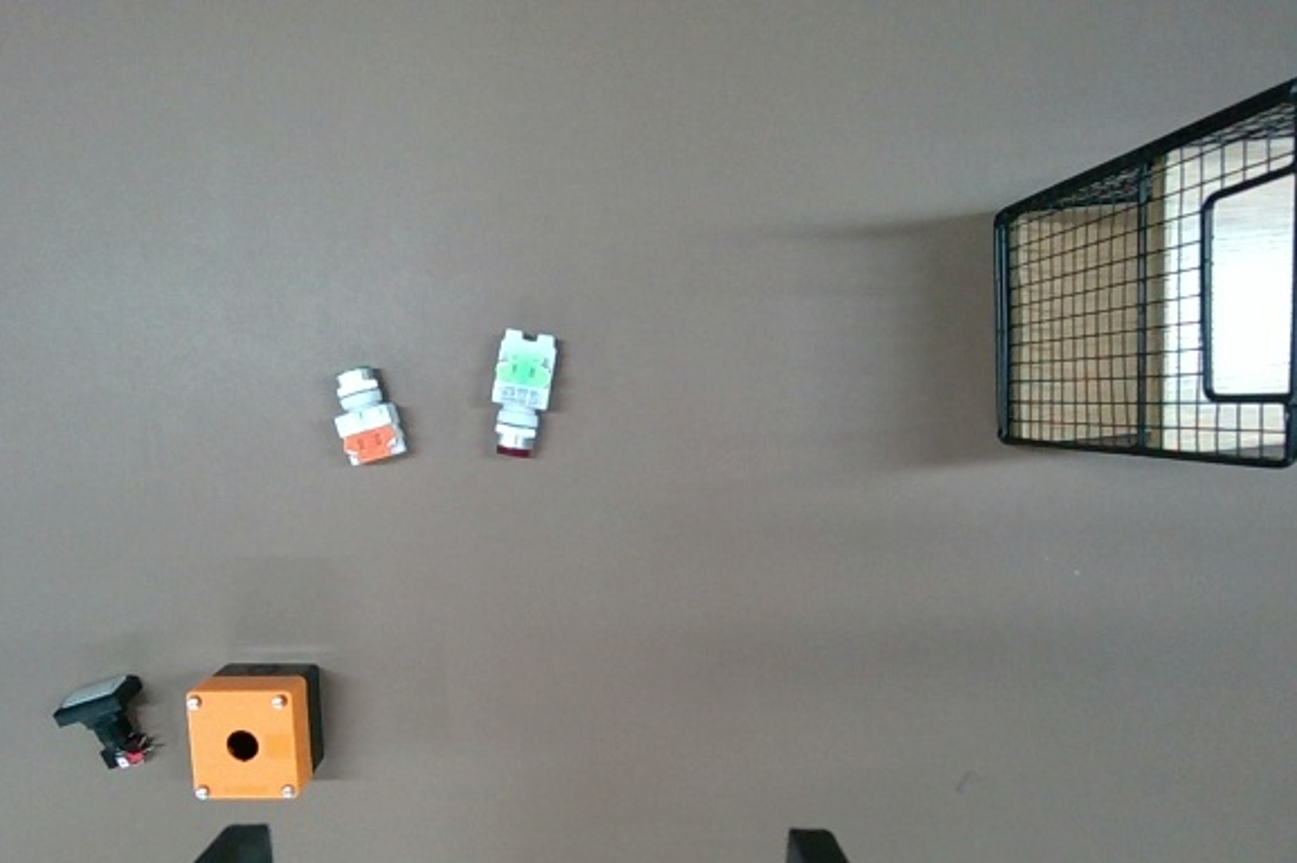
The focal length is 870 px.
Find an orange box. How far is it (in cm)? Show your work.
Pixel: (255, 718)
Edge pixels: (251, 663), (259, 795)
Size in the image = sqrt((259 - 251)^2 + (795 - 663)^2) = 132 px
True size: about 9.5 cm
Distance = focal length * true size / size in the image = 870 * 9.5 / 132 = 62.6 cm
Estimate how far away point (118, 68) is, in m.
0.57
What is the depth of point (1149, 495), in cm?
62.1
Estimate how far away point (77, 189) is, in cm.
58.3
